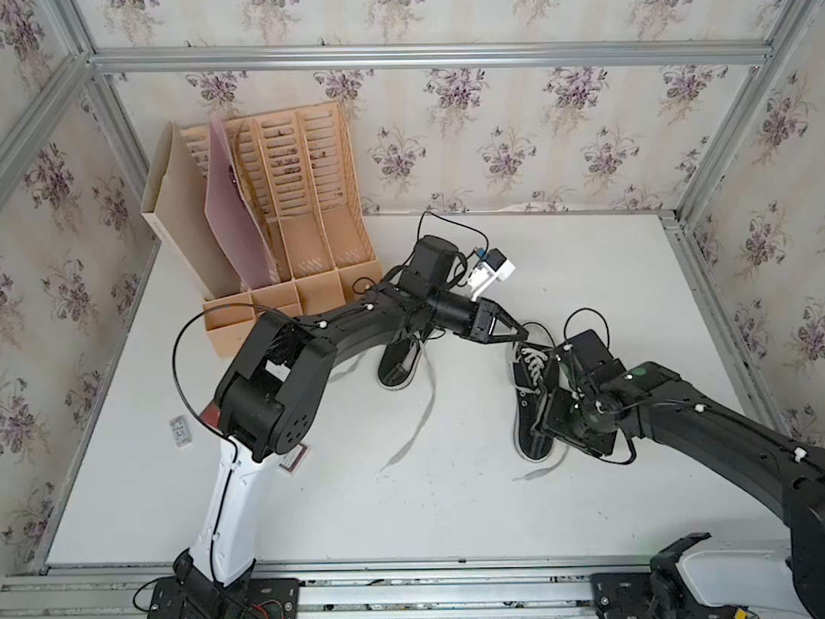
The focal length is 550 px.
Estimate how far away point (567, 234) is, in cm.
125.9
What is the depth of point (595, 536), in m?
0.83
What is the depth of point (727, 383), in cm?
97.4
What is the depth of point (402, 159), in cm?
117.1
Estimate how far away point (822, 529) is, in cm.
41.8
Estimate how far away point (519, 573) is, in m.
0.78
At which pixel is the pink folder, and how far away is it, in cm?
(237, 226), 96.2 cm
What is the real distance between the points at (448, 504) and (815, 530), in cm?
51.6
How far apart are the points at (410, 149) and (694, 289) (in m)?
0.65
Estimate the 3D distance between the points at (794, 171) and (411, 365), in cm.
74.4
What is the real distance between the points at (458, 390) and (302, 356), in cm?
46.1
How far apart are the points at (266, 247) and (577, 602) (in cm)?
71.8
